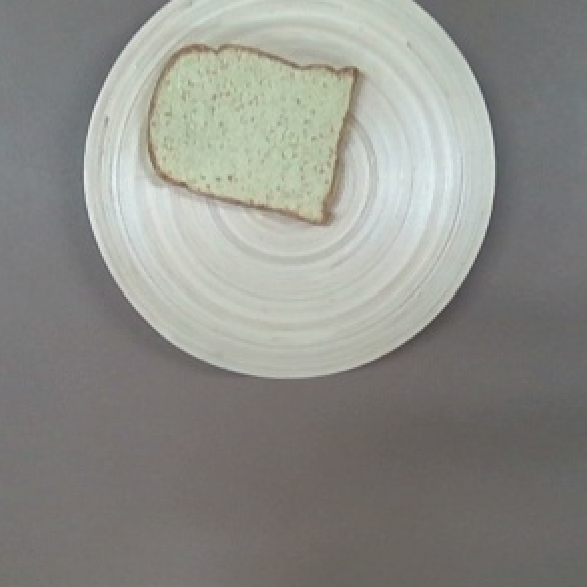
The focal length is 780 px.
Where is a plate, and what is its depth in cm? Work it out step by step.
Position in the image: (263, 293)
Edge pixels: (144, 316), (436, 24)
Size in pixels = sqrt((436 - 144)^2 + (316 - 24)^2) = 413 px
True size: about 30.3 cm
Depth = focal length * true size / size in pixels = 780 * 30.3 / 413 = 57.2 cm
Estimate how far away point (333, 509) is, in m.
0.654
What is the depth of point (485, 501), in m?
0.650
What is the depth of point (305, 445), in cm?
64.6
